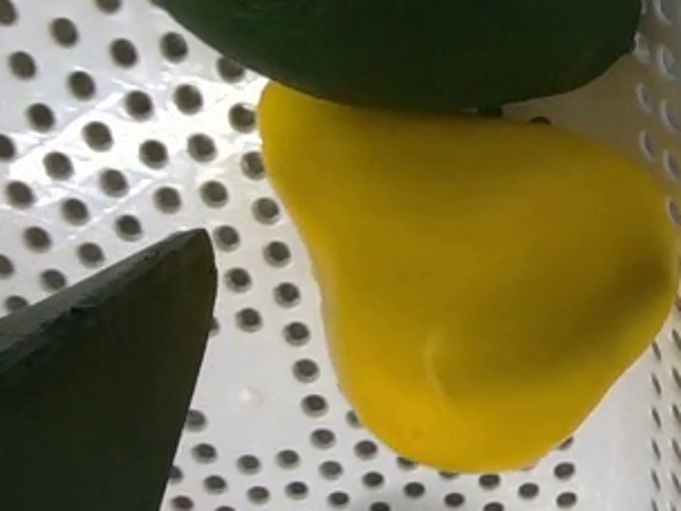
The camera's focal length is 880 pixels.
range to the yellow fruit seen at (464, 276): 14 cm.
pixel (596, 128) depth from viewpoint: 19 cm.
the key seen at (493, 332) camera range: Not visible.
